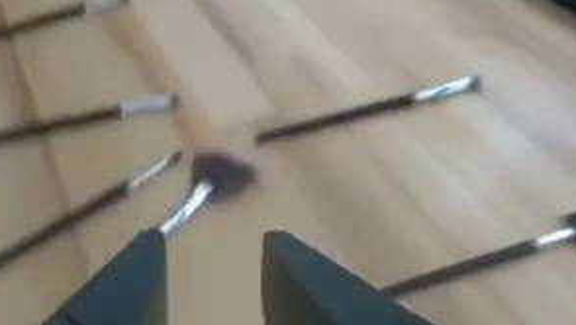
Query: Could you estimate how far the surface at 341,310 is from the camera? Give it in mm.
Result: 79 mm.
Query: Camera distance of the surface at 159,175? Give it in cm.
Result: 33.0 cm.
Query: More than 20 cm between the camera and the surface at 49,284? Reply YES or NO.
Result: YES.
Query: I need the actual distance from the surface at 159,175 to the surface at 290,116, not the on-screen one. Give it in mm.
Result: 91 mm.
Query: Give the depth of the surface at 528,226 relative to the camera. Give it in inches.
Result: 13.3 in.
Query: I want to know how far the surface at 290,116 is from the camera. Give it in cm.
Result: 38.0 cm.
